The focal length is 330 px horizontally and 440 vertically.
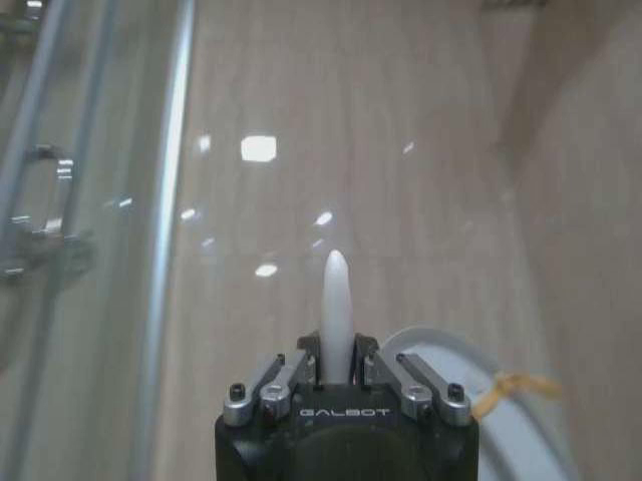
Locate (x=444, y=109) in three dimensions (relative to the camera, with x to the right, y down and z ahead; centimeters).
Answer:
(42.7, -36.3, 114.5)

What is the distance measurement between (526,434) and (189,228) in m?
0.857

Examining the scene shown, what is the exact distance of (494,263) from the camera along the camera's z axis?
1.009 meters

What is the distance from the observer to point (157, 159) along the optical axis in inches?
37.11

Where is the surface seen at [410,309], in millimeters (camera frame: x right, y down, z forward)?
(246, 134, 923)

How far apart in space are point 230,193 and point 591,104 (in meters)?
0.968

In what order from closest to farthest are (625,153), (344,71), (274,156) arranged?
(625,153)
(274,156)
(344,71)

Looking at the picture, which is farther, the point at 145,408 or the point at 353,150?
the point at 353,150

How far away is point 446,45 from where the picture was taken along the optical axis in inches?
48.58

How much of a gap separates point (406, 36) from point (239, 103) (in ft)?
2.153

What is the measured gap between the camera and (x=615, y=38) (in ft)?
2.455

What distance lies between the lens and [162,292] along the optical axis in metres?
0.838

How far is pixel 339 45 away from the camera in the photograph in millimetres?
1176

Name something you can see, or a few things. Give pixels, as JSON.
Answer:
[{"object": "white handle", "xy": [334, 301]}]

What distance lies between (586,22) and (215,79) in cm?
106.1

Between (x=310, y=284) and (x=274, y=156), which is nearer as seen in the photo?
(x=310, y=284)

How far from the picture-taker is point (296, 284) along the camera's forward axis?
0.906m

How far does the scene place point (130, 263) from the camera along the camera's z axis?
805 mm
